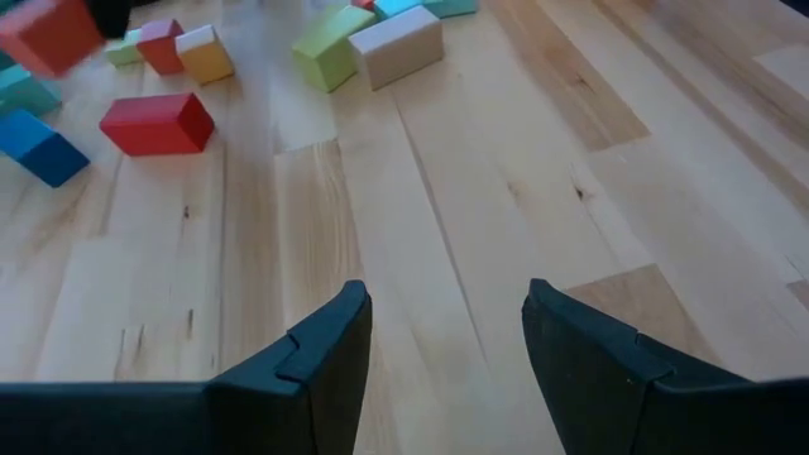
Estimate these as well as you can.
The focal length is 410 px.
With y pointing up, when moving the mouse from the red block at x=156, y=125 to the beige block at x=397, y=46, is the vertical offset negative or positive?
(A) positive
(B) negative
A
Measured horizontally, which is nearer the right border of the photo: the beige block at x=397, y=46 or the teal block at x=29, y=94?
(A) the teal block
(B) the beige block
B
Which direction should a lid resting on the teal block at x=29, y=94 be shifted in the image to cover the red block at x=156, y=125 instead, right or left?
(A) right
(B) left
A
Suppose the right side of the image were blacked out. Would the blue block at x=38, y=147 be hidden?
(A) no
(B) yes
A
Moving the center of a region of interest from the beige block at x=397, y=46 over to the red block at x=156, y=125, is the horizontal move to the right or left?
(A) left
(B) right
A
